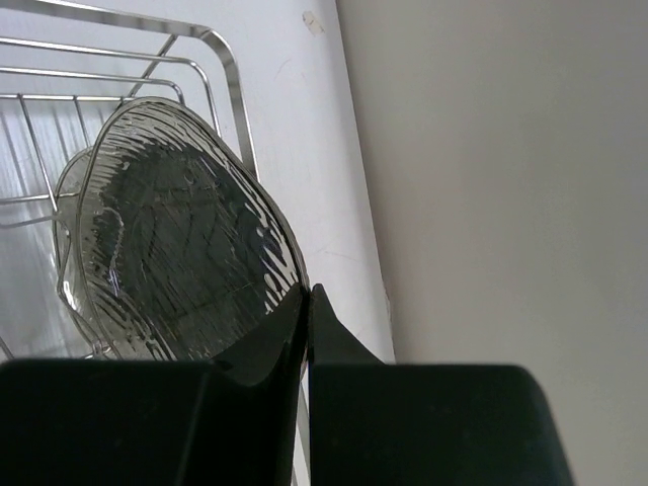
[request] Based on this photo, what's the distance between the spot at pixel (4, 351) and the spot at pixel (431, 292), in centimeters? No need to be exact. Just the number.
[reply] 43
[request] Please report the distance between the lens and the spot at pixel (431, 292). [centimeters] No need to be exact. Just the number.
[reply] 51
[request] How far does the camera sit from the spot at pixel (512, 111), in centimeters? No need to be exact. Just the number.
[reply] 39
